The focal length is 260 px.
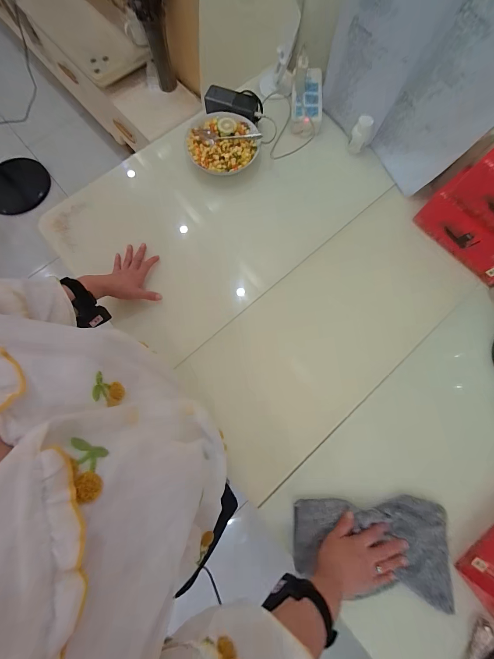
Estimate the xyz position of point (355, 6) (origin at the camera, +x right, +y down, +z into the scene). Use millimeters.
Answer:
(205, -608, 485)

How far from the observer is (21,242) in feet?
5.689

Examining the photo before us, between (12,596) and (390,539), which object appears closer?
(12,596)

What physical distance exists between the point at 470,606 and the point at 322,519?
287mm

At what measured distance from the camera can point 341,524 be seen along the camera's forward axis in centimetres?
44.8

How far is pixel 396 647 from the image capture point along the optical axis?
0.455 meters

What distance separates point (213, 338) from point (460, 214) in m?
0.574

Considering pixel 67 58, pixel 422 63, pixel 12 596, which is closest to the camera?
pixel 12 596

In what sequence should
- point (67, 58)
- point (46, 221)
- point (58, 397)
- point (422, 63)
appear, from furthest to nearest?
point (67, 58) → point (46, 221) → point (422, 63) → point (58, 397)

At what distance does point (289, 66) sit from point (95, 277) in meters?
0.723

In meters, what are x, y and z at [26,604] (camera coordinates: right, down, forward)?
(-0.108, 0.134, 0.126)

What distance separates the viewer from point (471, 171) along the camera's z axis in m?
0.484

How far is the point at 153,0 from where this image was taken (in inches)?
44.25

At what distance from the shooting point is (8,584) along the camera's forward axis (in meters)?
0.125

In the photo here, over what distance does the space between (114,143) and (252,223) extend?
2149mm

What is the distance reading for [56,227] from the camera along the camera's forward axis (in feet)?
2.019

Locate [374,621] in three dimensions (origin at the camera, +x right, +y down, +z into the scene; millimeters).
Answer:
(241, 550, 486)

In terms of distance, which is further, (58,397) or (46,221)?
(46,221)

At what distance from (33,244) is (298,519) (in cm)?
222.9

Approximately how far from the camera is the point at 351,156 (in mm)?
656

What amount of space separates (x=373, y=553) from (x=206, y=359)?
444 millimetres

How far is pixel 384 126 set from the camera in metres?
0.606

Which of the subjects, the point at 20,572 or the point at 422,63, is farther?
the point at 422,63
